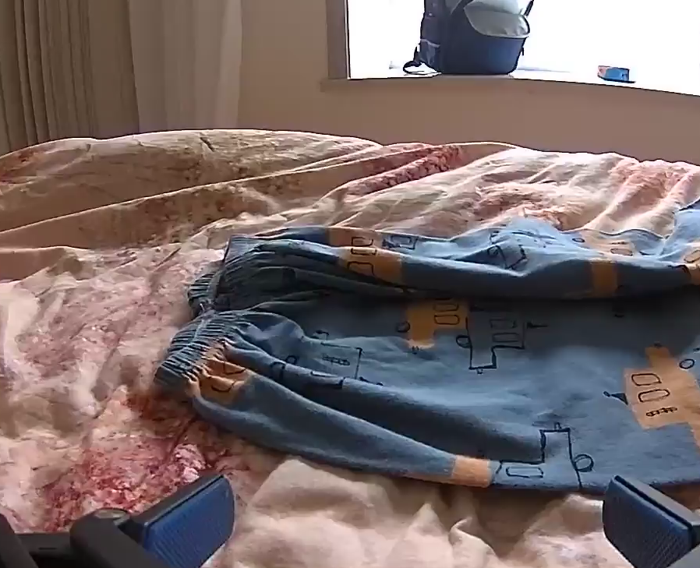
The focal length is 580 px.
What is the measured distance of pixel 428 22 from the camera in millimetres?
1856

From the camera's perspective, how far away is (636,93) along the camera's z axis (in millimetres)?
1600

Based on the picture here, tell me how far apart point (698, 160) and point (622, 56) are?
0.653 m

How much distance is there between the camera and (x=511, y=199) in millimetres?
561

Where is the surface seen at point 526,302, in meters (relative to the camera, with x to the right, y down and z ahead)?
(0.120, 0.012, 0.384)

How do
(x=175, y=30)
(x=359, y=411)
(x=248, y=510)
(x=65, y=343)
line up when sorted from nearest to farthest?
(x=248, y=510)
(x=359, y=411)
(x=65, y=343)
(x=175, y=30)

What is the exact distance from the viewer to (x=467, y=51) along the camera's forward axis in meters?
1.798

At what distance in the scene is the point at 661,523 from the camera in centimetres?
9.7

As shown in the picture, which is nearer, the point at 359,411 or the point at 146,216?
the point at 359,411

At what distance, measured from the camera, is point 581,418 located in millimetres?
273

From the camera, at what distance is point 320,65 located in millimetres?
1844

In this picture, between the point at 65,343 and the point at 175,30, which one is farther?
the point at 175,30

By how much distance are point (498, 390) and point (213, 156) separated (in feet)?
1.556

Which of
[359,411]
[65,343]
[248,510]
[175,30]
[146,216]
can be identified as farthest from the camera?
[175,30]

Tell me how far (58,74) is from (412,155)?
1.870 meters

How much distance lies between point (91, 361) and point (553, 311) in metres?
0.324

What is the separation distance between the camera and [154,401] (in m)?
0.342

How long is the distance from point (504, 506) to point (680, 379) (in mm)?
132

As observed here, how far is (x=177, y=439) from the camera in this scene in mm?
312

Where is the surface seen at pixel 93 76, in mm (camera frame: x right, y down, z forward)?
(-970, -783, 1924)

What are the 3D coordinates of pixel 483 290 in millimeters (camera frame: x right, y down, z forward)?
(91, 4, 389)

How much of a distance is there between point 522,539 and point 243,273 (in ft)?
0.961

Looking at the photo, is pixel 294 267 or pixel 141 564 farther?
pixel 294 267
